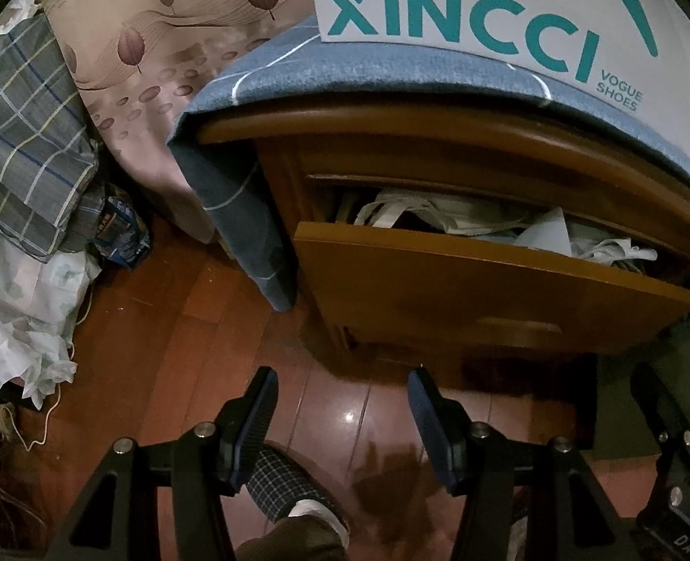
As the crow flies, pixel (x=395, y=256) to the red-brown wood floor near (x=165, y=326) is 63.5 centimetres.
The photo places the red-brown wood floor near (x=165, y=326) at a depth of 60.2 centimetres.
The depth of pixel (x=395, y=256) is 18.3 centimetres.
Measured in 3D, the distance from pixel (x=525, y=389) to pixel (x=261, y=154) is 56.8 centimetres.
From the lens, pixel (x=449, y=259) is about 17.3 centimetres away.
